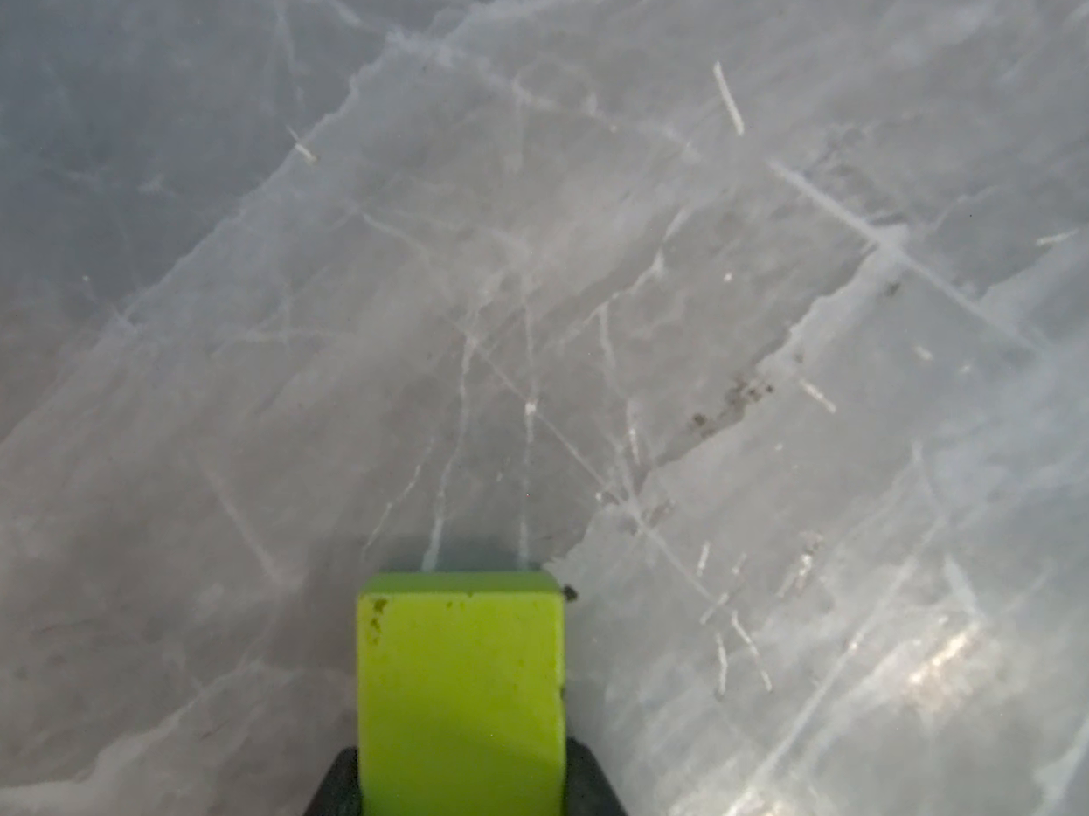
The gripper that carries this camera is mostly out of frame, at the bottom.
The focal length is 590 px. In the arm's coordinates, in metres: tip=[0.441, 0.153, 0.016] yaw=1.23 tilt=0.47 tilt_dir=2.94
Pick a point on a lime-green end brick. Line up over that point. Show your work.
Lime-green end brick: at (463, 748)
Spot straight below the gripper: (470, 780)
Gap right in the picture ~ 0.000 m
Gap up in the picture ~ 0.012 m
Picture right, in the arm's axes = (cos(yaw), sin(yaw)) = (cos(1.23), sin(1.23)) = (0.334, 0.942)
Picture up, in the arm's axes = (-sin(yaw), cos(yaw)) = (-0.942, 0.334)
Move = gap right * picture right + gap up * picture up = 0.000 * (0.334, 0.942) + 0.012 * (-0.942, 0.334) = (-0.011, 0.004) m
New position = tip + move = (0.441, 0.153) + (-0.011, 0.004) = (0.430, 0.157) m
Length of the move = sqrt((-0.011)**2 + 0.004**2) = 0.012 m
Lined up already (within 0.02 m)? 0.012 < 0.02, so yes
